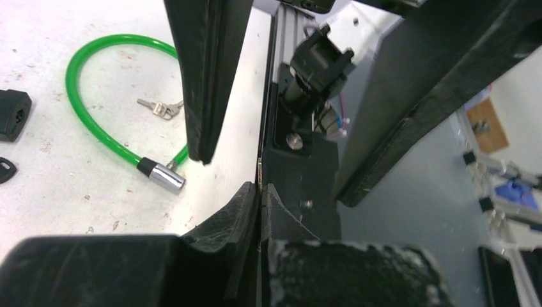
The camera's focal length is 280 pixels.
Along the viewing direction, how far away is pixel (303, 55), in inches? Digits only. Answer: 15.3
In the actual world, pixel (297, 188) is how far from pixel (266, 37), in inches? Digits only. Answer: 13.1
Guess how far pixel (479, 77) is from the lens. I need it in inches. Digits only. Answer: 2.9
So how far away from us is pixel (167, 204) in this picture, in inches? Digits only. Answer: 13.2
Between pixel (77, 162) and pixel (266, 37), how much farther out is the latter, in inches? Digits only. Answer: 10.0
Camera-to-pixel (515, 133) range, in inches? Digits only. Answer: 80.7
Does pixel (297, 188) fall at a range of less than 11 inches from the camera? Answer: No.
